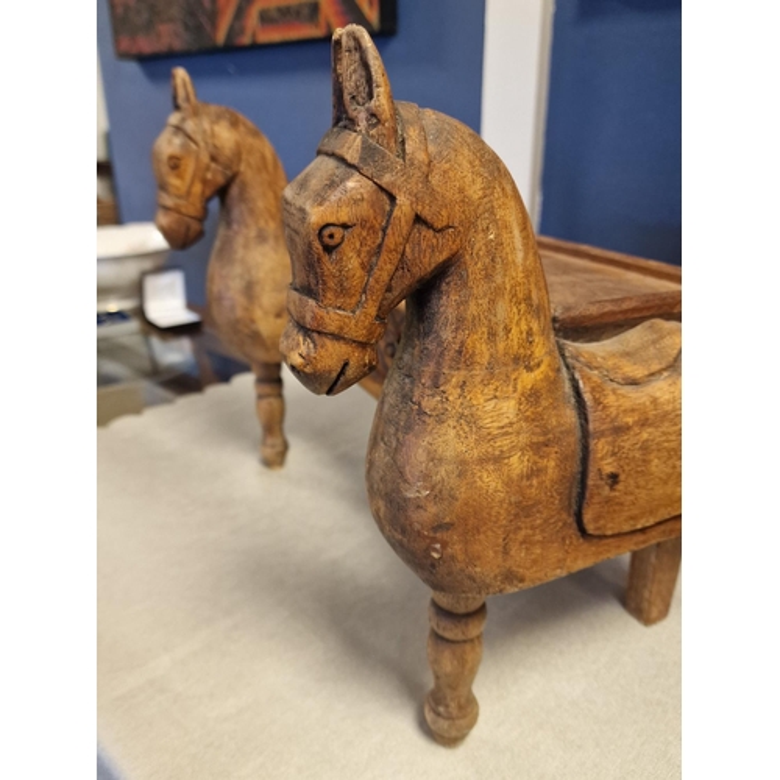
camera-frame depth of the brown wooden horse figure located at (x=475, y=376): 17 inches.
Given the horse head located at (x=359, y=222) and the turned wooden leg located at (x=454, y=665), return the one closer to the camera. The horse head.
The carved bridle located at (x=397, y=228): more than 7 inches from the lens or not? Yep.
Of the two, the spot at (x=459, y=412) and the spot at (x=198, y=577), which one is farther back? The spot at (x=198, y=577).
